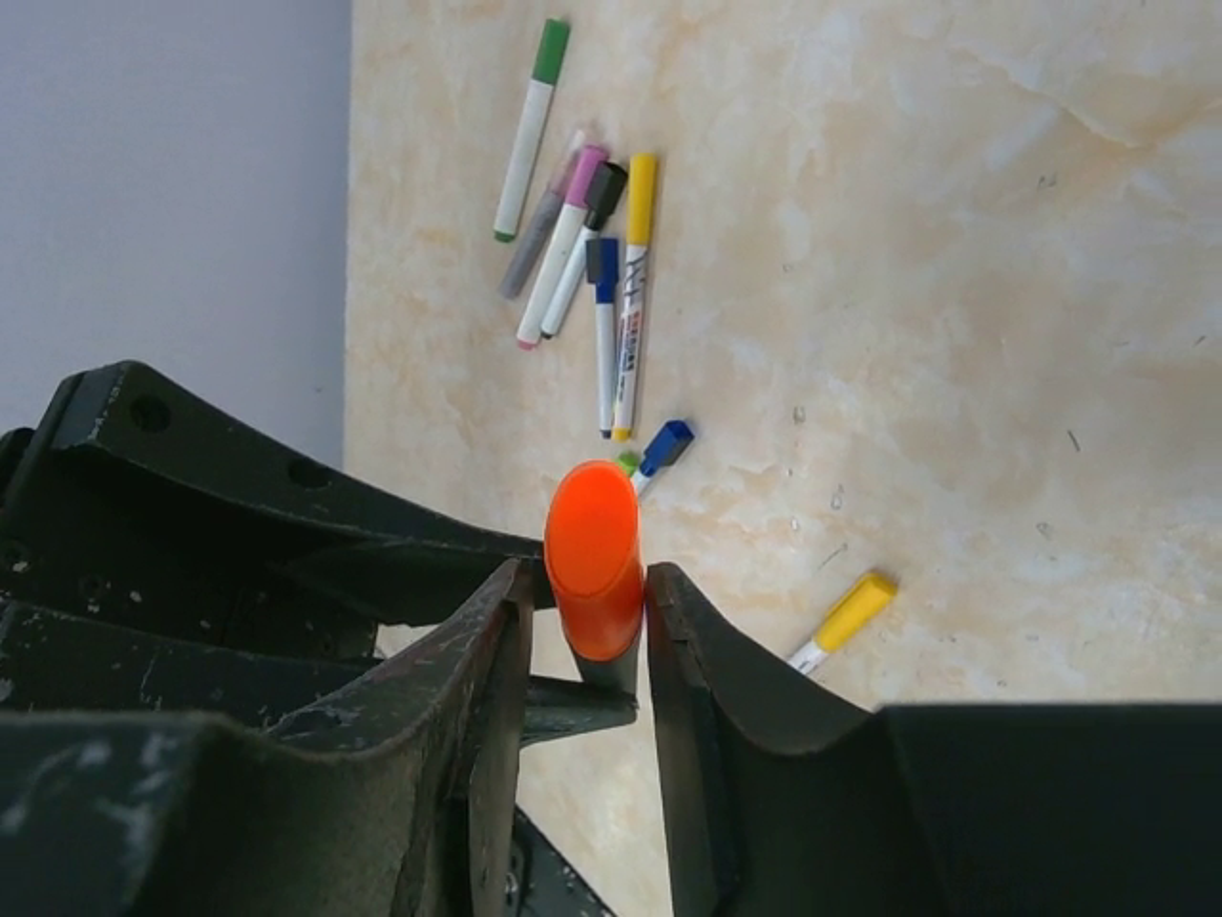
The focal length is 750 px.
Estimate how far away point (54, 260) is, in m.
0.568
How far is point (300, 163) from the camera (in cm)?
65.4
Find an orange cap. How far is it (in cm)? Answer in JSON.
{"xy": [592, 545], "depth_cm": 12.4}
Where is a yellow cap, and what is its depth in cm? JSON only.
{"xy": [642, 167], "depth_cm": 35.4}
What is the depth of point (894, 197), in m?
0.274
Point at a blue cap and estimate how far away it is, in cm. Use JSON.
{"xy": [600, 249], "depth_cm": 38.0}
